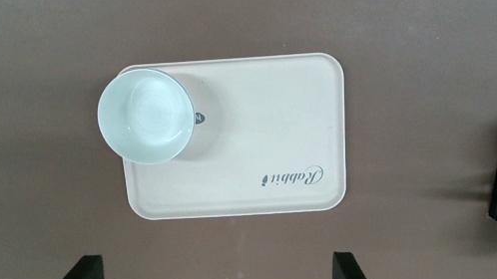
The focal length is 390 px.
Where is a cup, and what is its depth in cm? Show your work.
Position in the image: (147, 116)
Endpoints: (111, 81), (180, 151)
Span in pixels = sqrt((180 - 111)^2 + (151 - 81)^2) = 98 px
Real span ≈ 12.2 cm
Depth = focal length * real span / span in pixels = 390 * 12.2 / 98 = 48.6 cm
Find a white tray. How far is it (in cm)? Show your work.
Position in the image: (266, 150)
Endpoints: (230, 59), (239, 214)
Span in pixels = sqrt((239 - 230)^2 + (214 - 59)^2) = 155 px
Real span ≈ 22.1 cm
Depth = focal length * real span / span in pixels = 390 * 22.1 / 155 = 55.6 cm
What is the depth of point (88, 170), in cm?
55.2
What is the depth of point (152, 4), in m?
0.508
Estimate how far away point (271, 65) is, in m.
0.518
